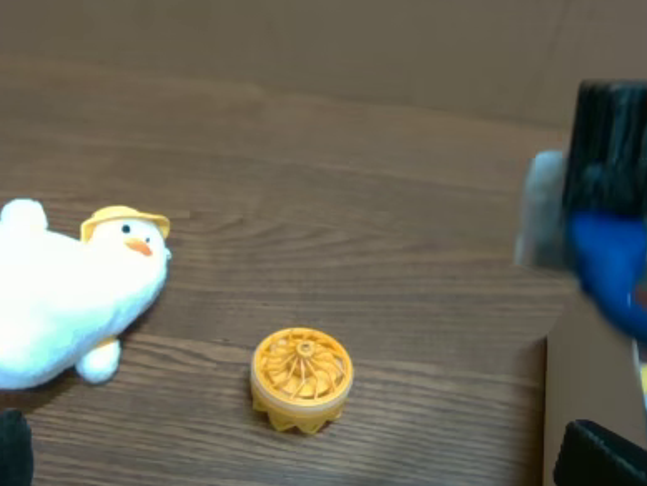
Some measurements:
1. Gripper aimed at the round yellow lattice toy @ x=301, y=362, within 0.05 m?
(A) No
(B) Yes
(A) No
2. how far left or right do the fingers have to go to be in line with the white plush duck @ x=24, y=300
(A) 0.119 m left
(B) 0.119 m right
(A) 0.119 m left
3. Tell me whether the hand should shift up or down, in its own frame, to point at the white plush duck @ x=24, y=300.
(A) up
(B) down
(B) down
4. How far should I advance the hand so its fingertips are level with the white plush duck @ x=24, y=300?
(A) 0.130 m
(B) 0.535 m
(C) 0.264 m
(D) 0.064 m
(A) 0.130 m
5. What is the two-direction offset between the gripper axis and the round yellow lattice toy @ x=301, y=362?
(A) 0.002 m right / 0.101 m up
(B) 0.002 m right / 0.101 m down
(B) 0.002 m right / 0.101 m down
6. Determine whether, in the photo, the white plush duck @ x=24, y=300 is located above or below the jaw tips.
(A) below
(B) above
(B) above
